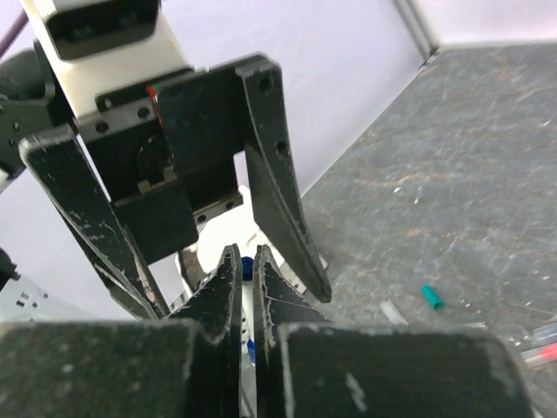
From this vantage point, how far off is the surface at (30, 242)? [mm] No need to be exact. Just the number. 655
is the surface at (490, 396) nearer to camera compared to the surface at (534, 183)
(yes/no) yes
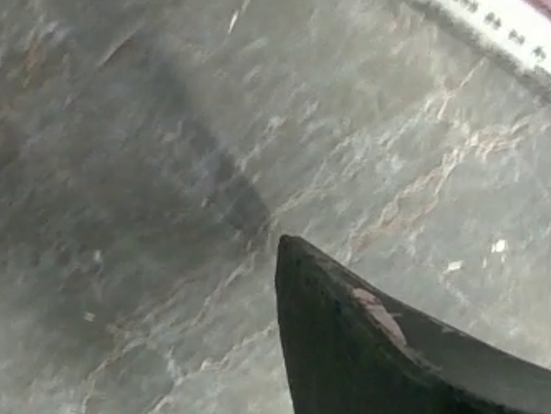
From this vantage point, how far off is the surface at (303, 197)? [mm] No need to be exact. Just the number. 157
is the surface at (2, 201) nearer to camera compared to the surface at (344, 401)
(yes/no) no
